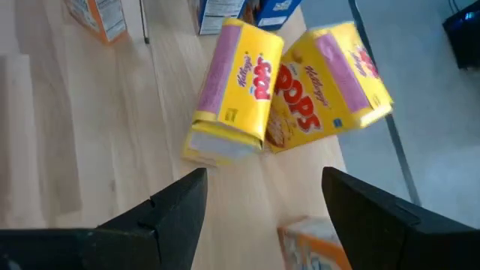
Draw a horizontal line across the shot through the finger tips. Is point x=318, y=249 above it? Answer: no
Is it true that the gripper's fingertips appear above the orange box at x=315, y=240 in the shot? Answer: yes
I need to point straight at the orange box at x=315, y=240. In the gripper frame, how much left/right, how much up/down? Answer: right 4.3cm, then down 8.4cm
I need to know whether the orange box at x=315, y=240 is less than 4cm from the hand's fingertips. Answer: no
